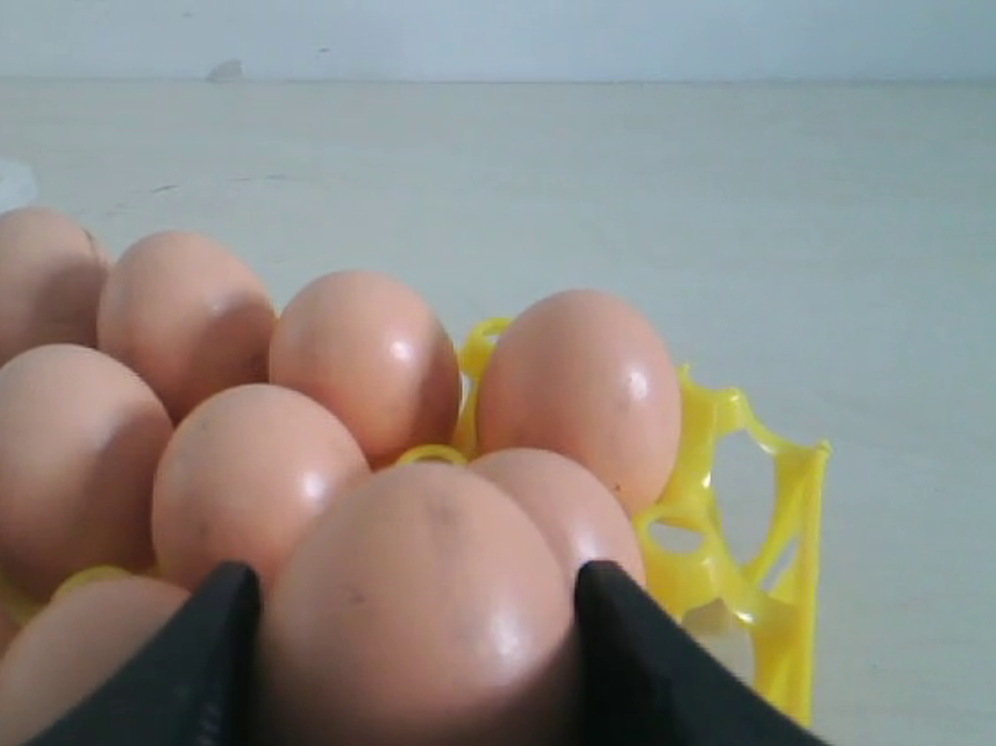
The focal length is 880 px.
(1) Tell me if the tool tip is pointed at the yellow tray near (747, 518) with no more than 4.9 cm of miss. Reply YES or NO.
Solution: NO.
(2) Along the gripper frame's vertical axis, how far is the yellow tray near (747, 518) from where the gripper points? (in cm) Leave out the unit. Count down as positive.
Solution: 3.7
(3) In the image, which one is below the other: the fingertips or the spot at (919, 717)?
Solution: The spot at (919, 717).
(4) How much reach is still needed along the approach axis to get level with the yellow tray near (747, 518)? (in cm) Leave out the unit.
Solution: 9.7
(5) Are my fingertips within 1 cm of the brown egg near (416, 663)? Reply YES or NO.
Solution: NO.
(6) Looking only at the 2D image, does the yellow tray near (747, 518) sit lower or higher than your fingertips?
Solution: Higher.
